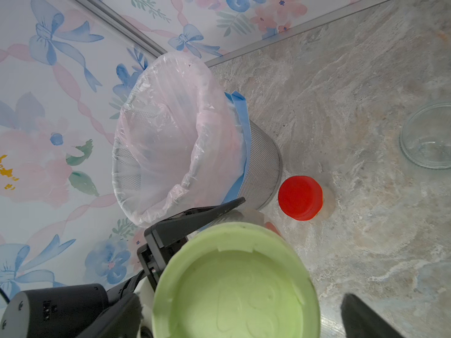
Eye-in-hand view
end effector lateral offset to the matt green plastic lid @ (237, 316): Left by 4 mm
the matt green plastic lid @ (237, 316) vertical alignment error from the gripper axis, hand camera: Down by 7 mm
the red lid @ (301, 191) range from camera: 340 mm
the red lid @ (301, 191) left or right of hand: Right
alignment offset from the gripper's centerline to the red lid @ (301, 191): Right by 91 mm, down by 72 mm
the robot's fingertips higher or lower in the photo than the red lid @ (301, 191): Lower
